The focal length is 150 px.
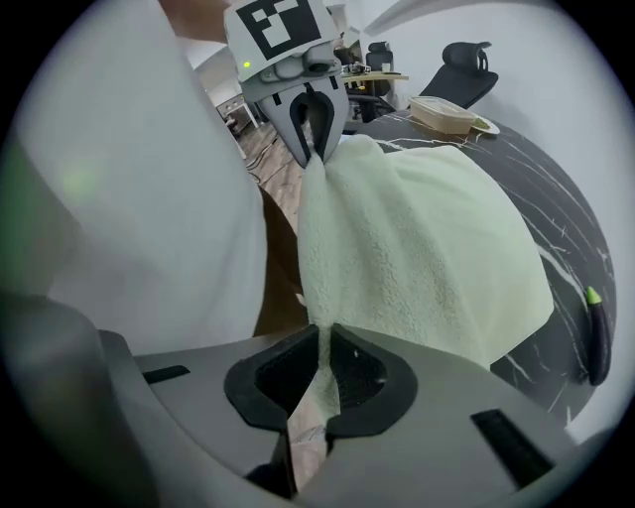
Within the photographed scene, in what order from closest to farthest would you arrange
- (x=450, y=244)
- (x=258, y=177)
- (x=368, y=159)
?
(x=450, y=244) < (x=368, y=159) < (x=258, y=177)

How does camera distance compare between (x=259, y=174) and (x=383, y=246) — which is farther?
(x=259, y=174)

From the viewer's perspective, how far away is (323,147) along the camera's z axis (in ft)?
0.53

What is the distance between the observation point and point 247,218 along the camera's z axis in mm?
133

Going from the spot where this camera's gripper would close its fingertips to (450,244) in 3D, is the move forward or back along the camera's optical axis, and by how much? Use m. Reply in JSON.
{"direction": "forward", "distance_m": 0.024}

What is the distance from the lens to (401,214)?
0.454ft

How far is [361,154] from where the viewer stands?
0.18 meters

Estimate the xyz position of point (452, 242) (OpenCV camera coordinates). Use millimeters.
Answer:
(138, -11, 131)

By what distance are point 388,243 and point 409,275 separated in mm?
33

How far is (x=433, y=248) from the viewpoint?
0.12 metres

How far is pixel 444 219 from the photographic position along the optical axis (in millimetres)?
143

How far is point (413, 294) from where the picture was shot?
0.11m

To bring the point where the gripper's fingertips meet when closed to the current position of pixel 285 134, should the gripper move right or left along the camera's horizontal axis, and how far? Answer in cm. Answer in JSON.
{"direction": "left", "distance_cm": 3.6}

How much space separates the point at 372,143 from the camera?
0.18m

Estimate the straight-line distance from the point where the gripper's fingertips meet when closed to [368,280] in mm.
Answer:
56

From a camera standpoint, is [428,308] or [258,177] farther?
[258,177]

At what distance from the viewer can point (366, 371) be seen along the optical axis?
0.06 m

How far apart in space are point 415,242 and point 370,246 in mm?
44

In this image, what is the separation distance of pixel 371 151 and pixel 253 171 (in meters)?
1.96

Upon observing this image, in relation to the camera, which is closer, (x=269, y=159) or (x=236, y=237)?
(x=236, y=237)

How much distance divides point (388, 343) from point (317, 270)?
0.07 metres

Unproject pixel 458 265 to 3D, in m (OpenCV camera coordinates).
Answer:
(0.136, 0.013, 0.121)

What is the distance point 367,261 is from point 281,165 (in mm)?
1804

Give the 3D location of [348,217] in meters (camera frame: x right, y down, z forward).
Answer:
(0.024, -0.034, 0.142)

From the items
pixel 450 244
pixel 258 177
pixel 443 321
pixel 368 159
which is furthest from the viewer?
pixel 258 177

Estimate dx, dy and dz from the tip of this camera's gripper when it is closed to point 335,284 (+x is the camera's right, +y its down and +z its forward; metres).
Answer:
(0.017, -0.027, 0.013)

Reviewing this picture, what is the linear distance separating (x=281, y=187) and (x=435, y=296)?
1494mm
